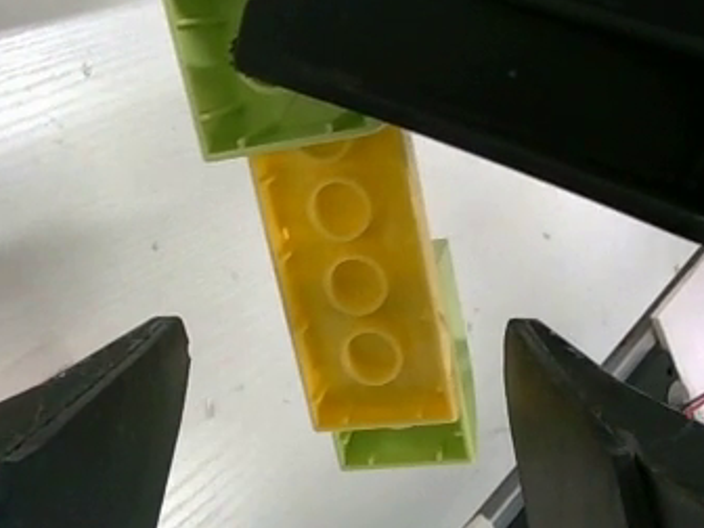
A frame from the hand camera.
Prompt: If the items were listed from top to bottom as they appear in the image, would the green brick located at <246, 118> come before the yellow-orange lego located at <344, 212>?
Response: yes

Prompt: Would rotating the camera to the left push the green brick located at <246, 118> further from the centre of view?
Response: no

